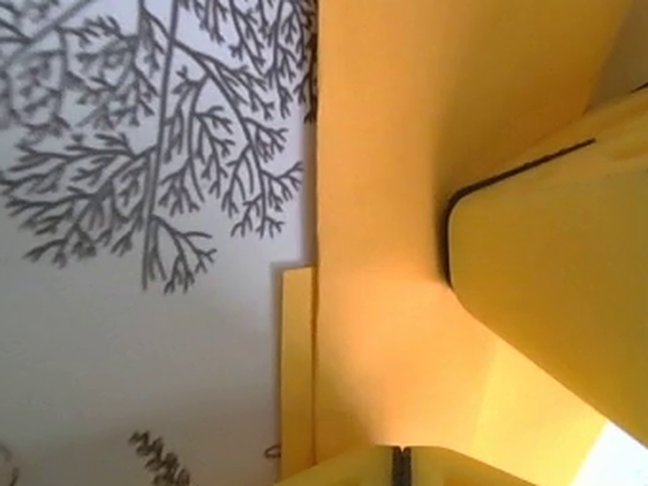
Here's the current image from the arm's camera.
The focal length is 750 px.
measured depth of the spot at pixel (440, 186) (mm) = 100
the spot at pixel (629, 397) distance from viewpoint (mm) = 80
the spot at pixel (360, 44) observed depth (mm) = 89
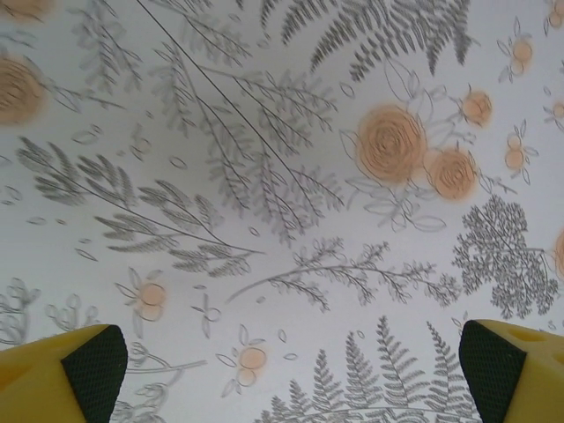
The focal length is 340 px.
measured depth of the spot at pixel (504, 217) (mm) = 199
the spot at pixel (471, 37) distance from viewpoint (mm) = 187
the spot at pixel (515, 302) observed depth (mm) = 205
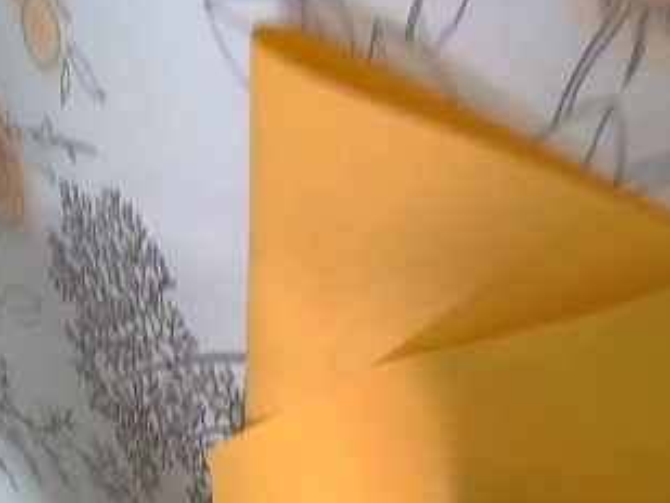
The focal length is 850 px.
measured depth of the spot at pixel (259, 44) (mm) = 88
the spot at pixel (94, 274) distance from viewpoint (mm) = 146
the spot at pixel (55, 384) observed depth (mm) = 179
